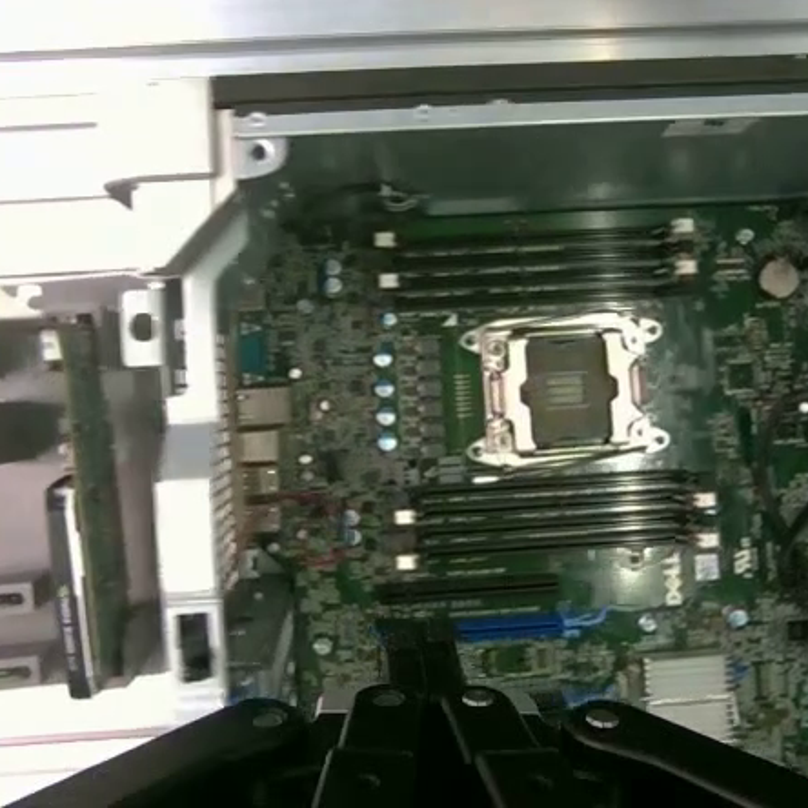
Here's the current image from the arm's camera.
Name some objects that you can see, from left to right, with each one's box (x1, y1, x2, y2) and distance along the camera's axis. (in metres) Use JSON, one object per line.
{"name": "green RAM stick", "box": [47, 315, 129, 697], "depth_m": 0.295}
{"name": "blue plastic part", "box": [238, 329, 269, 377], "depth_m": 0.353}
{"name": "blue plastic part", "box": [455, 610, 610, 642], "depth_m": 0.353}
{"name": "silver CPU socket", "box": [460, 311, 670, 470], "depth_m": 0.360}

